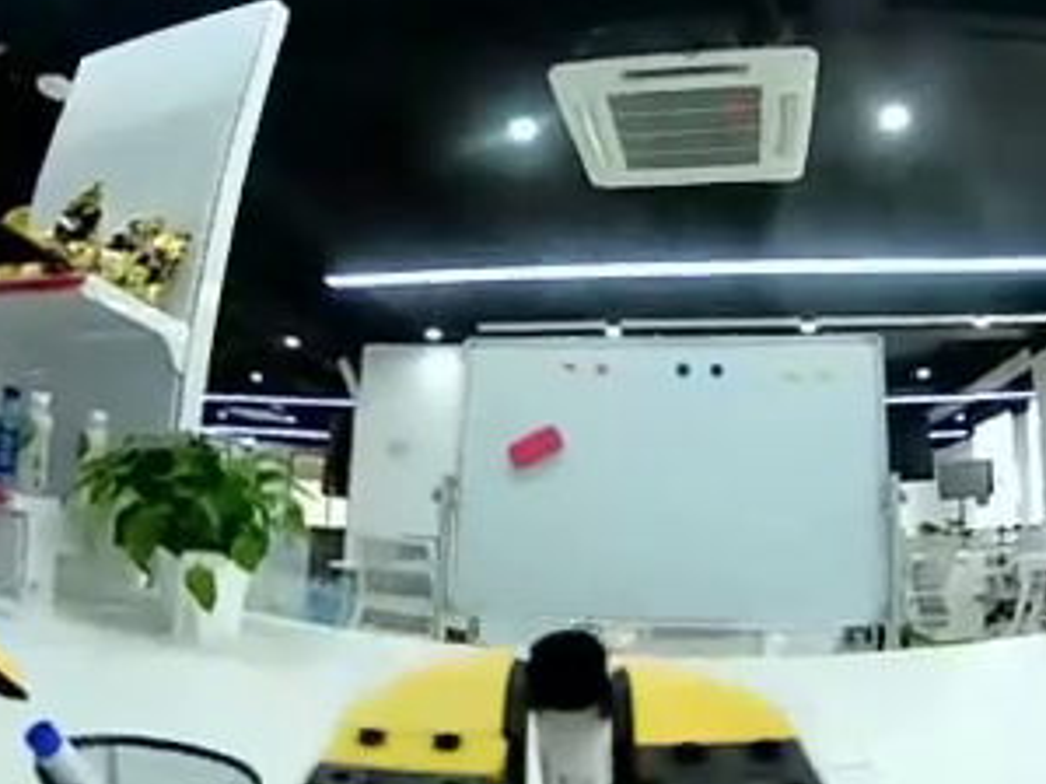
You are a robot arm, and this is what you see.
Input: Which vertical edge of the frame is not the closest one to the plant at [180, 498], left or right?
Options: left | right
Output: right
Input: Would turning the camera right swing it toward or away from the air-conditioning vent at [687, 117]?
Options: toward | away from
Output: toward
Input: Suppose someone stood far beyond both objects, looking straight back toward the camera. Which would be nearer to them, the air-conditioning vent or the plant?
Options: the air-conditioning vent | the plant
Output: the air-conditioning vent
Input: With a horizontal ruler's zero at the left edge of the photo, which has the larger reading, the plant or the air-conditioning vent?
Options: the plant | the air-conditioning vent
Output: the air-conditioning vent
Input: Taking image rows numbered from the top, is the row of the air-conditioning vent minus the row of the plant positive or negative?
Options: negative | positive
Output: negative
